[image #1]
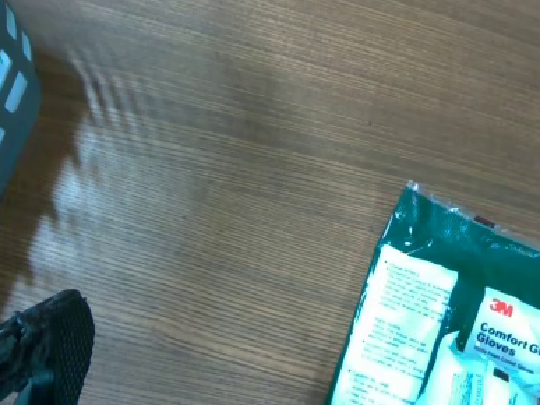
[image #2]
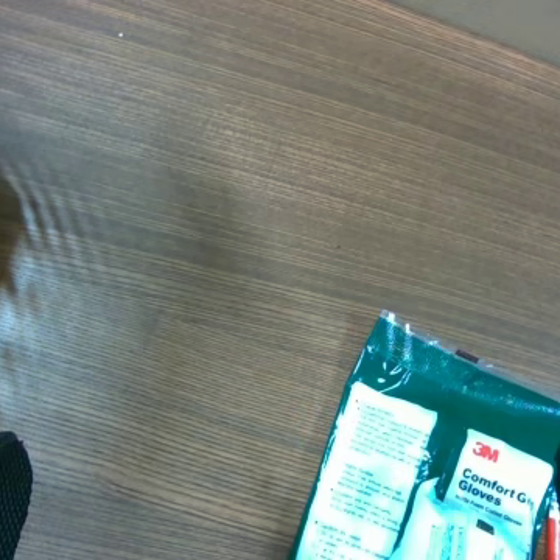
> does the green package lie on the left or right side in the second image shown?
Right
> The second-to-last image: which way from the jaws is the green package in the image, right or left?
Right
